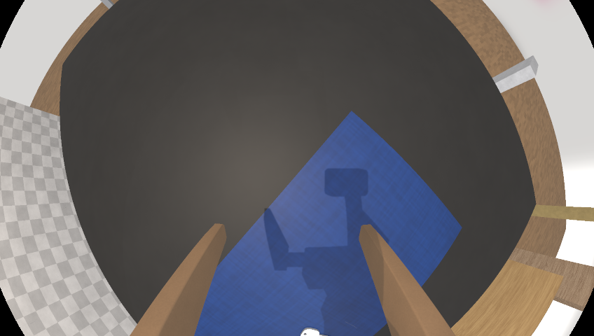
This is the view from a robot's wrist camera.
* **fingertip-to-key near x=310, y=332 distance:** 20.2cm
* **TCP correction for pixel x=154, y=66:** Left 21.8cm, up 15.6cm
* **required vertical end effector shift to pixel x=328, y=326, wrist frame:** Down 19.4cm
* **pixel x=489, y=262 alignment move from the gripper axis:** Right 36.9cm, down 16.3cm
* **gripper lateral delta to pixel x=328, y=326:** Right 4.6cm
